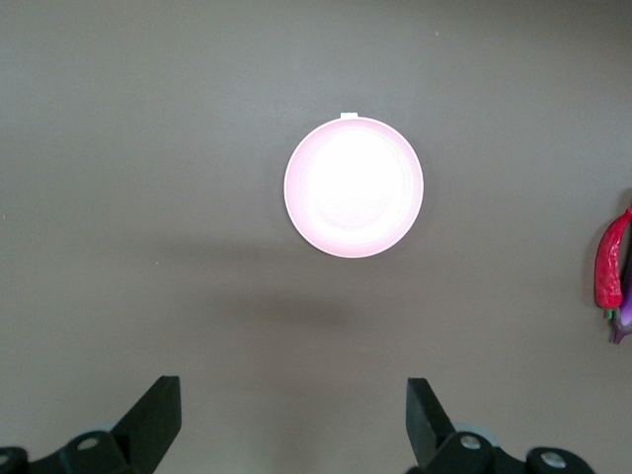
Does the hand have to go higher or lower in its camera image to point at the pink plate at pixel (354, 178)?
Up

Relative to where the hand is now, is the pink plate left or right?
Right

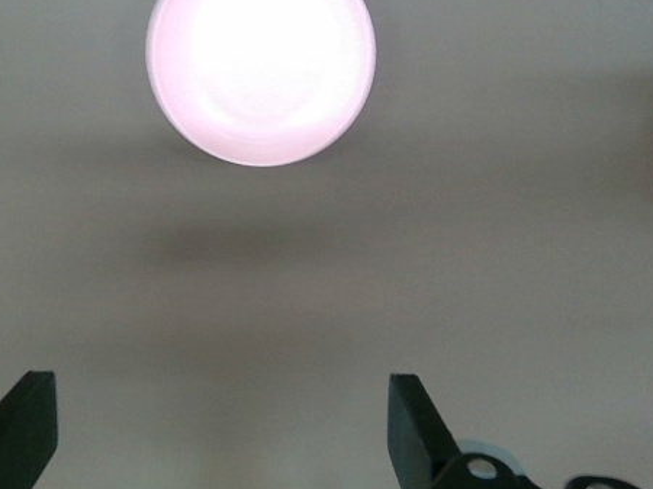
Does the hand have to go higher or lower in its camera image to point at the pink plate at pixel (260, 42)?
Up

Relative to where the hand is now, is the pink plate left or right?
Right

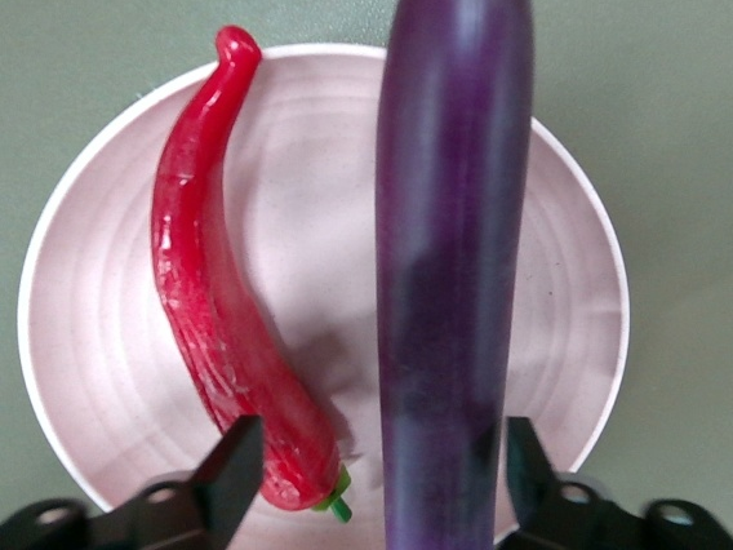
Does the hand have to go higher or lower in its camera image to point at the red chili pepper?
Up

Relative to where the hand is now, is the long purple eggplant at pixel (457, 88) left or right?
Right

